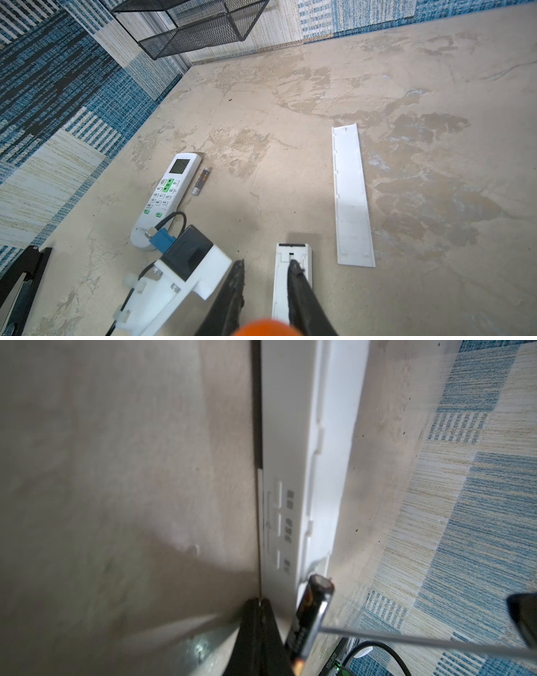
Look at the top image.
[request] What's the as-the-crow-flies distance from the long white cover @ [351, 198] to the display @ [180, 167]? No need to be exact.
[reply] around 26 centimetres
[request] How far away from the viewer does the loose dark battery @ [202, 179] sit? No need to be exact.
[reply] around 29 centimetres
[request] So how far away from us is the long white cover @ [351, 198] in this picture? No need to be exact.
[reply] around 19 centimetres
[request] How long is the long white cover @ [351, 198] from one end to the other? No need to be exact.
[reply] around 15 centimetres
